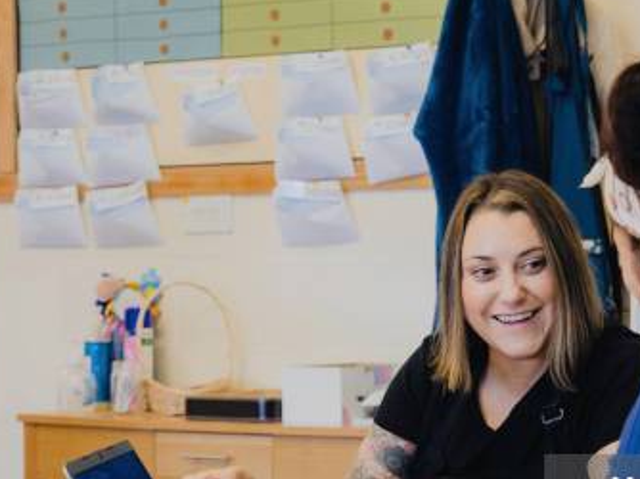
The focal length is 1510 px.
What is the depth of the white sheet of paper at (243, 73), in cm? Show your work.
Endpoints: (224, 71), (268, 71)
True size ≈ 12.1 cm
Size in pixels = 268 - 224 = 44 px
Distance from the camera = focal length × true size / size in pixels = 1510 × 12.1 / 44 = 415.2 cm
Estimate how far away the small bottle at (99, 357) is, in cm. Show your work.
Endpoints: (101, 319), (100, 405)
True size ≈ 24.2 cm
Size in pixels = √((101 - 100)² + (405 - 319)²) = 86 px
Distance from the camera = focal length × true size / size in pixels = 1510 × 24.2 / 86 = 424.9 cm
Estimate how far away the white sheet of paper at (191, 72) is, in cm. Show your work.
Endpoints: (168, 76), (219, 70)
True size ≈ 14.4 cm
Size in pixels = √((219 - 168)² + (76 - 70)²) = 51 px
Distance from the camera = focal length × true size / size in pixels = 1510 × 14.4 / 51 = 426.4 cm
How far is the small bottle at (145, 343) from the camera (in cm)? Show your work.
Endpoints: (146, 309), (146, 379)
True size ≈ 19.5 cm
Size in pixels = 379 - 309 = 70 px
Distance from the camera = focal length × true size / size in pixels = 1510 × 19.5 / 70 = 420.6 cm
